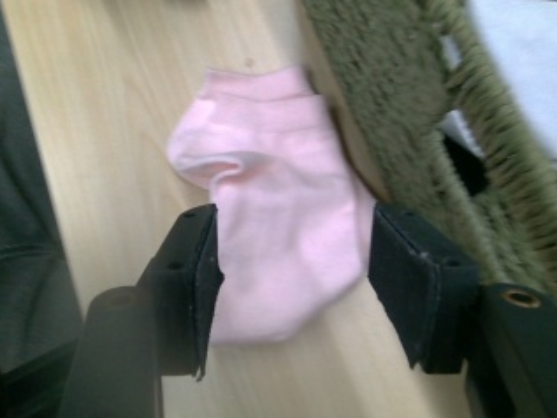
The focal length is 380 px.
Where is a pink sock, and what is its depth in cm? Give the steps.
Position in the image: (262, 153)
Edges: (254, 101), (304, 322)
Span in the image = √((304 − 254)² + (322 − 101)²) = 227 px
Actual span ≈ 13.3 cm
Depth = focal length × actual span ÷ span in the image = 380 × 13.3 ÷ 227 = 22.3 cm
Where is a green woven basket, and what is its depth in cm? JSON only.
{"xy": [519, 227], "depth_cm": 11.1}
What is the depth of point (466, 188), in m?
0.204
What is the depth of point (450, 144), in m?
0.200
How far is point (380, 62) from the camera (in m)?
0.162
